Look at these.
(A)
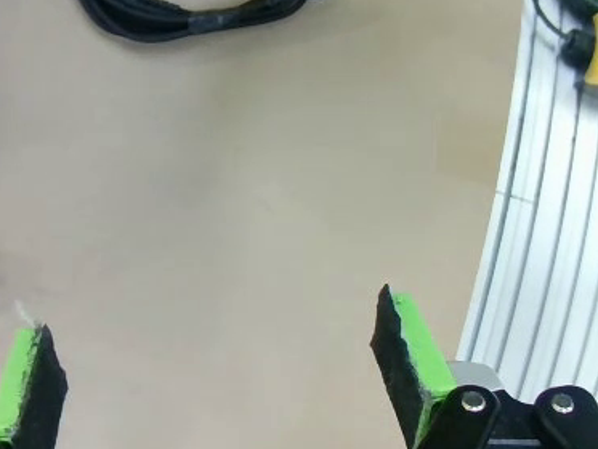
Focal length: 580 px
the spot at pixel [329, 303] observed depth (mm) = 331
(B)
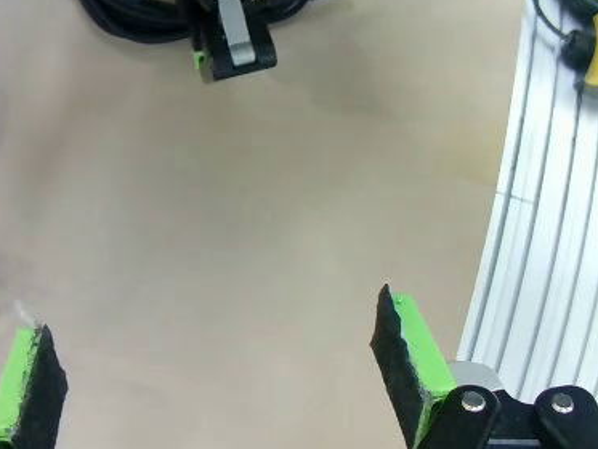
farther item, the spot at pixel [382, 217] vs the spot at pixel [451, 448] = spot at pixel [382, 217]
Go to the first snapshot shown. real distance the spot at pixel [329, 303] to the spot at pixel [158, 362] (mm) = 103
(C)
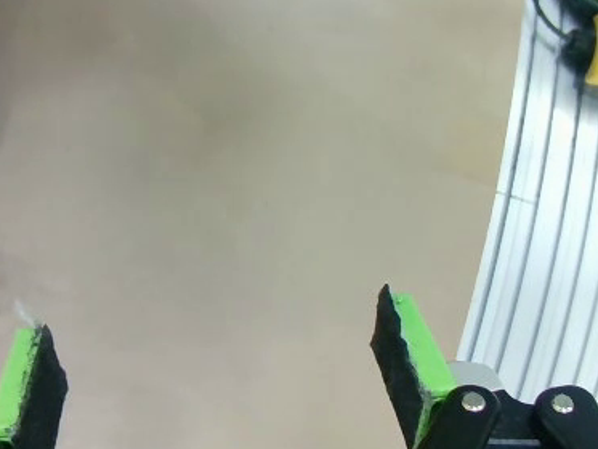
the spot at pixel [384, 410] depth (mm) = 335
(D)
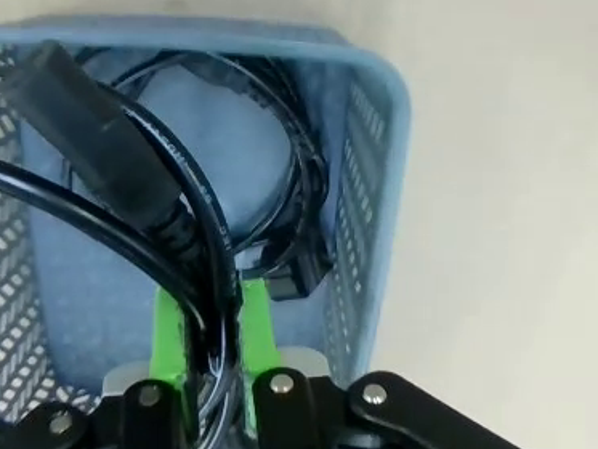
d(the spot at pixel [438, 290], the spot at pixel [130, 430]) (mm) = 313
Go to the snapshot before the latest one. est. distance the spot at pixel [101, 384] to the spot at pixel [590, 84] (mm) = 480
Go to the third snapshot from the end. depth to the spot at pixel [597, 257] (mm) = 514
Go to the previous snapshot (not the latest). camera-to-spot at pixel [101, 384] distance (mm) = 314
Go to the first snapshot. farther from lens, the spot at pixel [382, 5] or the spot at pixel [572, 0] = spot at pixel [572, 0]
